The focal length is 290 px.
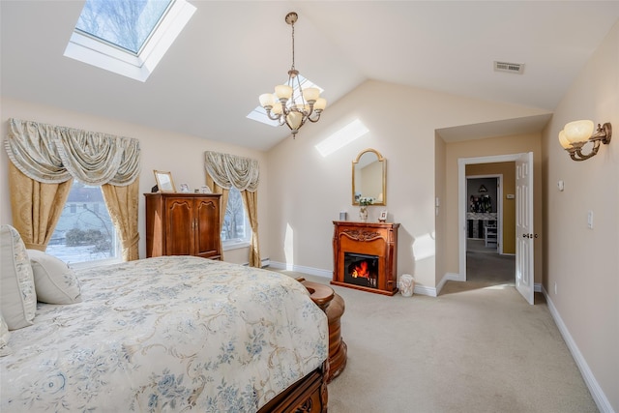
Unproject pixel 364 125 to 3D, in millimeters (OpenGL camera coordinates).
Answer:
(872, 1296, -4680)

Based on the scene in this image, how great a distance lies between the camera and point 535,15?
1.95 m

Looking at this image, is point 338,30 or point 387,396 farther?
point 338,30

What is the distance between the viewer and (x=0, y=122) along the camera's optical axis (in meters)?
2.78

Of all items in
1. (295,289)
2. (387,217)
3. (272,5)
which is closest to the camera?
(295,289)

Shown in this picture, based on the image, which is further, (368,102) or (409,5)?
(368,102)

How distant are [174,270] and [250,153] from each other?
3706mm

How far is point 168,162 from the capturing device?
4.20 meters

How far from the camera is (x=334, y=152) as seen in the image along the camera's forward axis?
4.99 m

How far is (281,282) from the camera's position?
1.76 meters

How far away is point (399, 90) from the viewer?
4363 millimetres

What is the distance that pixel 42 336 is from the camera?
1081 millimetres

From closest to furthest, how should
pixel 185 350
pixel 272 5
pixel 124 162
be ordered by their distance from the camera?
pixel 185 350
pixel 272 5
pixel 124 162

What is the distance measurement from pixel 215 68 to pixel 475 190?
927 centimetres

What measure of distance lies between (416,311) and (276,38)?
3.60 metres

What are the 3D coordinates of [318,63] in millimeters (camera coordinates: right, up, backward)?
(122, 1901, -3895)

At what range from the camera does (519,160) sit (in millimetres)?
4258

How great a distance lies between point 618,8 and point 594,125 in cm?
74

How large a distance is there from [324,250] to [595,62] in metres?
3.97

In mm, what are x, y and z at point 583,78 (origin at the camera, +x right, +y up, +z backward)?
(2178, 1014, -2330)

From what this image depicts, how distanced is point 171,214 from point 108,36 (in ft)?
6.50

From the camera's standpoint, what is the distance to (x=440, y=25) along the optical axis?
7.88 feet

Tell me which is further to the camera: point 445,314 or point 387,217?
point 387,217
